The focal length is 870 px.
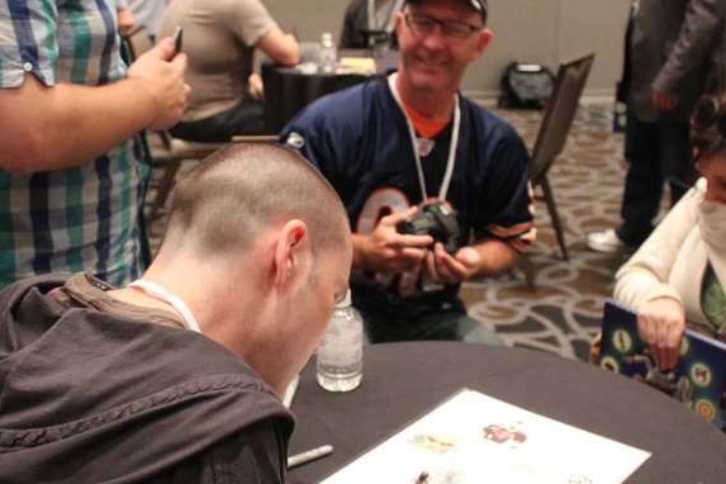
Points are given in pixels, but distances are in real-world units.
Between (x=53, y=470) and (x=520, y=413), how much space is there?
89cm

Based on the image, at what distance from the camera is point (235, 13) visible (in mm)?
4133

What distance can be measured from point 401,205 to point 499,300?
5.71ft

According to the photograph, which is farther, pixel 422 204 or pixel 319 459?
pixel 422 204

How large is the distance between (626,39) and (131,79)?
316cm

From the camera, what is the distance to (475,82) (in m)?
7.92

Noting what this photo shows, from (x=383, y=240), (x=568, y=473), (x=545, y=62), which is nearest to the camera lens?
(x=568, y=473)

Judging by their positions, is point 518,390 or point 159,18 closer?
point 518,390

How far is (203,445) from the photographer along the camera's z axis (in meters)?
0.68

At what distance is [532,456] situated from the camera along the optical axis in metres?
1.28

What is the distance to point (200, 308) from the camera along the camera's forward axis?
2.82 feet

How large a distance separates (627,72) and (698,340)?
2.68 metres

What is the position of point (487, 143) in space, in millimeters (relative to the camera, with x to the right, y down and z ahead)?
(303, -239, 2143)

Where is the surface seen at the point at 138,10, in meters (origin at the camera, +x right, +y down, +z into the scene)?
(-1.19, -1.23, 4.68)

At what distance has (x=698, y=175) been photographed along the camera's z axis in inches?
77.0

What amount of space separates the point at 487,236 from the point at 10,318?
59.2 inches

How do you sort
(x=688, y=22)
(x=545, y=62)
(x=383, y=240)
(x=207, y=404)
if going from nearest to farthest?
(x=207, y=404) < (x=383, y=240) < (x=688, y=22) < (x=545, y=62)

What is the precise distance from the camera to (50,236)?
4.70 feet

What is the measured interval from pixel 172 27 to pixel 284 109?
0.70 metres

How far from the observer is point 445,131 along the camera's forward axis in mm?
2126

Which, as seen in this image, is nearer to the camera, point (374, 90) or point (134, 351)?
point (134, 351)

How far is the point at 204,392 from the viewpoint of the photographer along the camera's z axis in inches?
28.0

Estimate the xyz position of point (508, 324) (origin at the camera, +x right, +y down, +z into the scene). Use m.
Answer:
(0.58, 0.33, 3.47)
